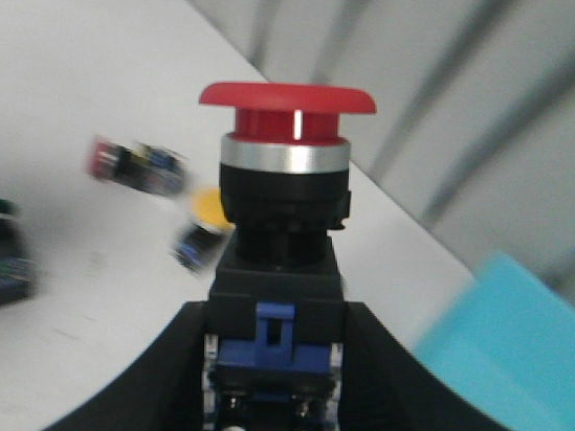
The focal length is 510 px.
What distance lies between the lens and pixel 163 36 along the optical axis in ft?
2.025

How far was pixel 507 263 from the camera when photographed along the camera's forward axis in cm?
41.5

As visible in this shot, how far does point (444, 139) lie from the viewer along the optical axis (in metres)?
0.480

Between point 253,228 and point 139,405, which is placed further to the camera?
point 253,228

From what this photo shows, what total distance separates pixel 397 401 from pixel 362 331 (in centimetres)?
2.2

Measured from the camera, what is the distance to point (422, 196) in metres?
0.538

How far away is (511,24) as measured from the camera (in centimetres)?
38.6

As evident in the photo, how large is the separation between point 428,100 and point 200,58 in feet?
0.934

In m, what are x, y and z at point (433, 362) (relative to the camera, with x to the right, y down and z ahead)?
(0.127, 0.128, 0.456)

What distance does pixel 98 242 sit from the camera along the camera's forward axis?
423mm

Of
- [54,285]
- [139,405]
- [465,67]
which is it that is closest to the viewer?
[139,405]

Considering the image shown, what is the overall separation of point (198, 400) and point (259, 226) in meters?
0.035

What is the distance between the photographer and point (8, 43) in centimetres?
52.6

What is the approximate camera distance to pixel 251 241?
0.360 ft

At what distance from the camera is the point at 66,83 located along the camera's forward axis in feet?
1.703

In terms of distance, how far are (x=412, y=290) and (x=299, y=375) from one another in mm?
420

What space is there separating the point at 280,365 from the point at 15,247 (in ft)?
1.066

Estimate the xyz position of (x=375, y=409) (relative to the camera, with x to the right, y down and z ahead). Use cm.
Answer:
(1.3, 2.9, 7.7)

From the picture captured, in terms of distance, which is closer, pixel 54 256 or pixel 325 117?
pixel 325 117

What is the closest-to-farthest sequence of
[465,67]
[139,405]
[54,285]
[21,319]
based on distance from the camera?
[139,405] → [21,319] → [54,285] → [465,67]

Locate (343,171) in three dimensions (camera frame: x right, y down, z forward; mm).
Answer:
(12, -9, 108)

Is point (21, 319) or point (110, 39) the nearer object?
point (21, 319)

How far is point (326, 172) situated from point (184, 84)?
510 mm
